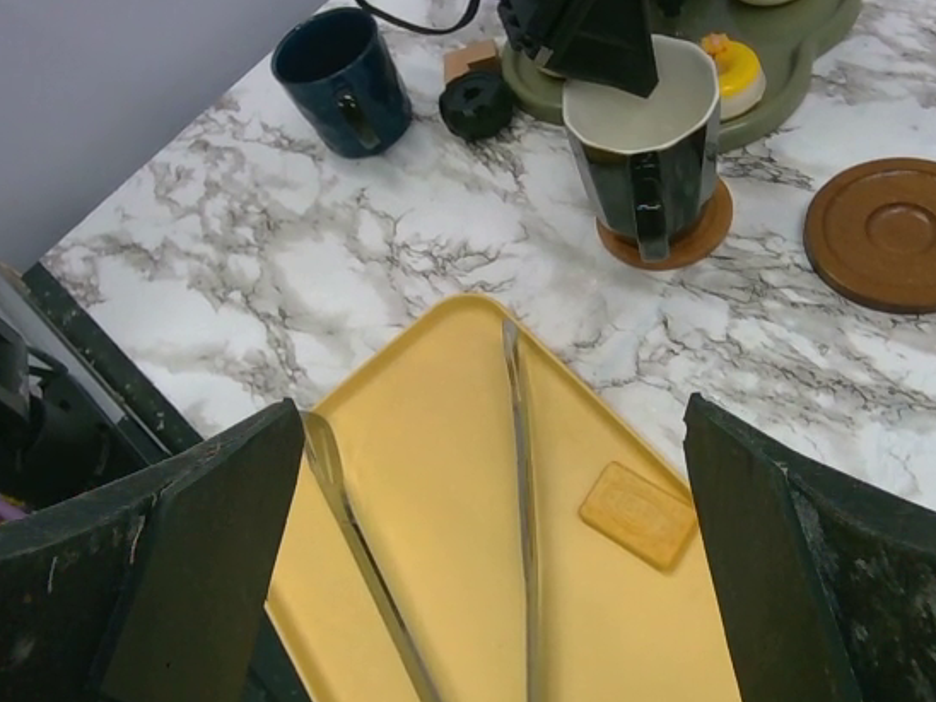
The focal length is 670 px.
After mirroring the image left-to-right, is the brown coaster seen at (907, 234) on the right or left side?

left

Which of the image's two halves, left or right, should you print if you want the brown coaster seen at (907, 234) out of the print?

left

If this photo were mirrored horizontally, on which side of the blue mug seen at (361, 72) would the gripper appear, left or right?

left

